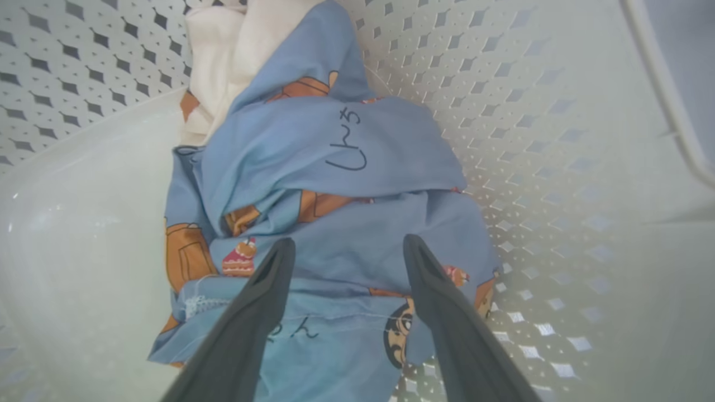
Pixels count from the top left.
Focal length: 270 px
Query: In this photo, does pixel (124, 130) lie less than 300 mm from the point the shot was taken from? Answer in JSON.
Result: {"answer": true}
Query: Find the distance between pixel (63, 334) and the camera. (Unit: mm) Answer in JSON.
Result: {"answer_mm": 131}
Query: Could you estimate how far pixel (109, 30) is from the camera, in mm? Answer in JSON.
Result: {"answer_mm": 101}
